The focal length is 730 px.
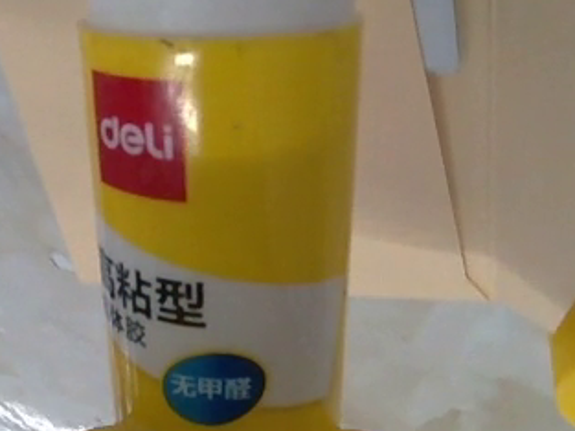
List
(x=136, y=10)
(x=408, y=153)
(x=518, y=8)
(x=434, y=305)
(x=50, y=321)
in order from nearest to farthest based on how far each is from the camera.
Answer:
(x=136, y=10), (x=518, y=8), (x=408, y=153), (x=434, y=305), (x=50, y=321)

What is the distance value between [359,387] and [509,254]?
0.060m

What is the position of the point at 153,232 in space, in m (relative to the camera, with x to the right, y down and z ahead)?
(-0.011, 0.001, 0.061)

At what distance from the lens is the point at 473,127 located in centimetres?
15.1

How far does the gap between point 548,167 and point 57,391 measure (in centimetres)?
16.8

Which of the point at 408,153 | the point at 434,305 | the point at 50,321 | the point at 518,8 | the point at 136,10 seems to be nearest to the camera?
the point at 136,10

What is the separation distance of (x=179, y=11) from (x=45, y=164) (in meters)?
0.137

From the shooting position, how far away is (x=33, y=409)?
245 millimetres

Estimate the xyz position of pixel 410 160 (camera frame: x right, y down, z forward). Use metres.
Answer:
(0.026, -0.012, 0.158)

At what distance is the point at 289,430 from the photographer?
6.9 cm

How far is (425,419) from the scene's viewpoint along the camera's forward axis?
20.2cm

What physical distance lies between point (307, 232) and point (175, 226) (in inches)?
0.45

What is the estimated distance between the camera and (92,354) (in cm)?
22.0

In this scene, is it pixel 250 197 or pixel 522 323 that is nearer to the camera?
pixel 250 197

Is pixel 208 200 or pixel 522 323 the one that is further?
pixel 522 323

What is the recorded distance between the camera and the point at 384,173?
16.1cm

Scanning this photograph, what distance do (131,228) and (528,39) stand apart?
0.334 feet

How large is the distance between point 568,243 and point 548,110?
3.2 centimetres

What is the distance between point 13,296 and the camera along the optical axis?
0.700ft

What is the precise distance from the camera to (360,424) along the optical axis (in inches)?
8.25

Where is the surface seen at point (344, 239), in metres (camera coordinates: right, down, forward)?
(0.005, 0.002, 0.068)

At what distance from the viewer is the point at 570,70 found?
14.0 centimetres

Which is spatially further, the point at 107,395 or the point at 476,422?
the point at 107,395
